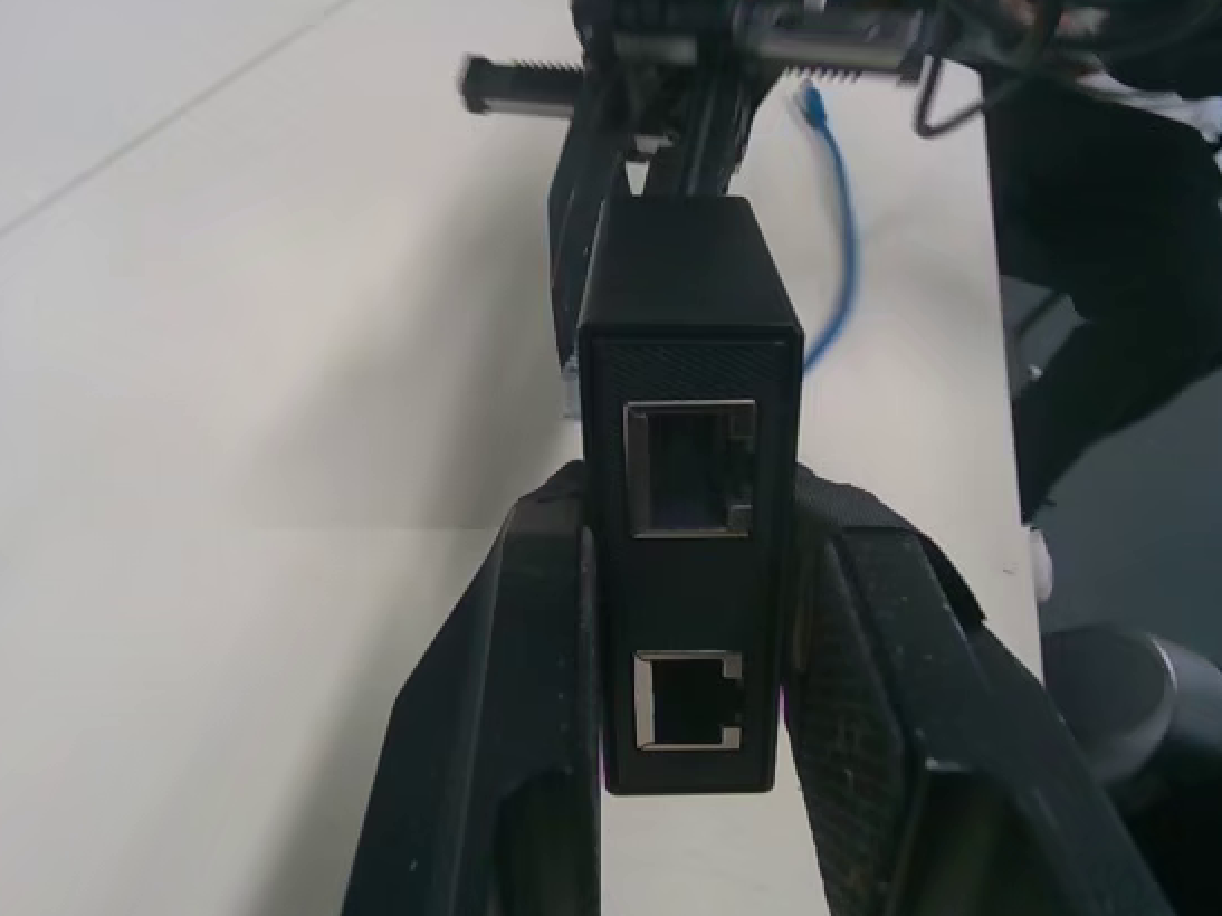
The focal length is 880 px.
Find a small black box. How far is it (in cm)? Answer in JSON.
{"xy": [691, 338], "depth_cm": 7.8}
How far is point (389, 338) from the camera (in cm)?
29.5
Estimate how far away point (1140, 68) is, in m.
0.302
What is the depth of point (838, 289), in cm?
37.1
